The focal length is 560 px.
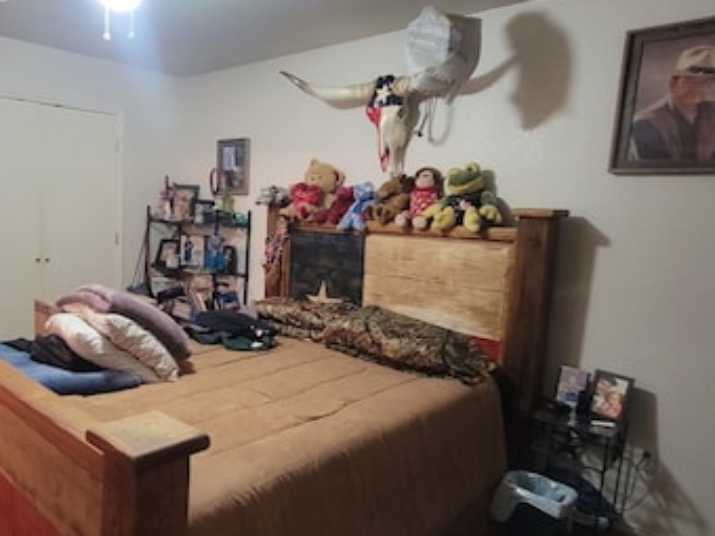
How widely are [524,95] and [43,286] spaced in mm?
3122

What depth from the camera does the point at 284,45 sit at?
338 centimetres

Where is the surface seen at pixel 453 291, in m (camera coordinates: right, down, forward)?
(0.44, 0.11, 2.90)

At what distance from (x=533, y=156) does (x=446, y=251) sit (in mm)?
569

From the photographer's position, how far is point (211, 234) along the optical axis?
4046 mm

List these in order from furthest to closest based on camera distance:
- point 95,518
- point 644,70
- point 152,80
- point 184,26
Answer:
point 152,80, point 184,26, point 644,70, point 95,518

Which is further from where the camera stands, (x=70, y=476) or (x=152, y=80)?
(x=152, y=80)

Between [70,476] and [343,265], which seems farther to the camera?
[343,265]

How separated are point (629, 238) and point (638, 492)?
3.54 feet

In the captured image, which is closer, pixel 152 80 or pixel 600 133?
pixel 600 133

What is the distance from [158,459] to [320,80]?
9.49 ft

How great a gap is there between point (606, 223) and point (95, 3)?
2.60 meters

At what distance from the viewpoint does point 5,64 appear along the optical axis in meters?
3.17

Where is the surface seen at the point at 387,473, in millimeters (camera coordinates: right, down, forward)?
(85, 672, 1876)

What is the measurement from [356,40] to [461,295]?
158cm

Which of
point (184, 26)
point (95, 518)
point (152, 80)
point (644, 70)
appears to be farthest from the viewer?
point (152, 80)

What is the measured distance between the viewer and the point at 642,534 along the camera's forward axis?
2.63 metres

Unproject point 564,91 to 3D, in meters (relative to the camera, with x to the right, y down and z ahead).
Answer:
(0.86, -0.77, 2.68)

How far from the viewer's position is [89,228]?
148 inches

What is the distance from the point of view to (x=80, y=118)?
3.61 meters

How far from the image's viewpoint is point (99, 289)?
7.04 feet

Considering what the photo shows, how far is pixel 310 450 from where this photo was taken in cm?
164

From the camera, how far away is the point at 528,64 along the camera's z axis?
2765mm
